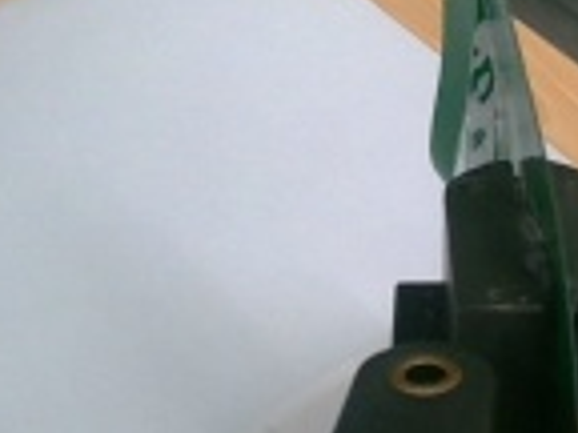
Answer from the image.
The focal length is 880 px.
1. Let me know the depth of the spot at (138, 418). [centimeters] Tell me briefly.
The spot at (138, 418) has a depth from the camera of 35.1 cm.
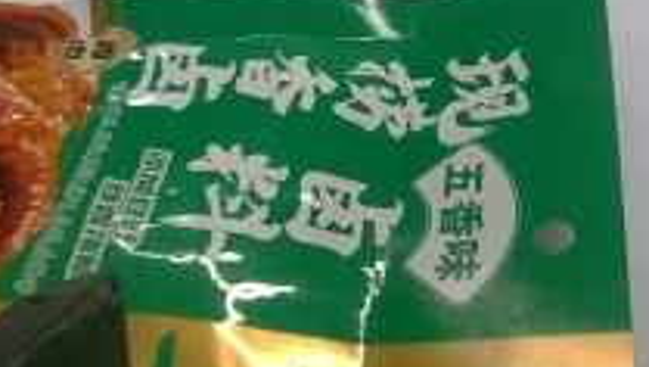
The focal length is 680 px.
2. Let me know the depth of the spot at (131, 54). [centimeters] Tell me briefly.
The spot at (131, 54) has a depth from the camera of 19.2 cm.
